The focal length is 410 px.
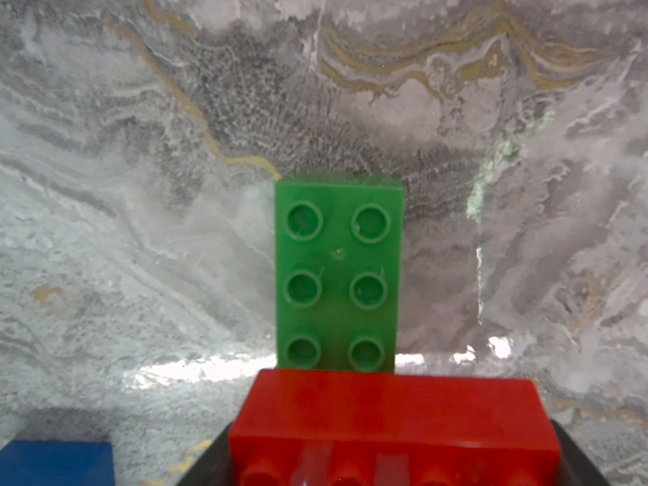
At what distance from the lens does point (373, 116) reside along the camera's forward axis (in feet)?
0.373

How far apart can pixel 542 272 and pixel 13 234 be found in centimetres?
15.7

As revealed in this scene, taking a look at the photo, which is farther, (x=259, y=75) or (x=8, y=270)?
(x=8, y=270)

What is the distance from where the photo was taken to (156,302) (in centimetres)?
13.7

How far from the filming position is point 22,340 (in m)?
0.146

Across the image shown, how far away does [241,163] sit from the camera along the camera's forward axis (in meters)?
0.122

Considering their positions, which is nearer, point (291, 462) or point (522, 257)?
point (291, 462)

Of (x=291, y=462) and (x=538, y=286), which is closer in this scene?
(x=291, y=462)

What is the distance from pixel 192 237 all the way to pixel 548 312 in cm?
11.0

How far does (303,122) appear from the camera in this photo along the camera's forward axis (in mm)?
117

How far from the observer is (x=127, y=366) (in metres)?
0.144

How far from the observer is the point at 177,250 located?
0.132m

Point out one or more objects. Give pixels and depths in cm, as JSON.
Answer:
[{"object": "green brick", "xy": [340, 269], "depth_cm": 10.3}]

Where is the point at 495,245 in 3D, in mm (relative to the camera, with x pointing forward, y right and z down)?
(118, 52, 0)

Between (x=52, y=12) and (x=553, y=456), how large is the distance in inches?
6.10

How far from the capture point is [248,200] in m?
0.125

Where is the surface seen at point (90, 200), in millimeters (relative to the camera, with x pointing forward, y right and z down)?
(131, -66, -12)
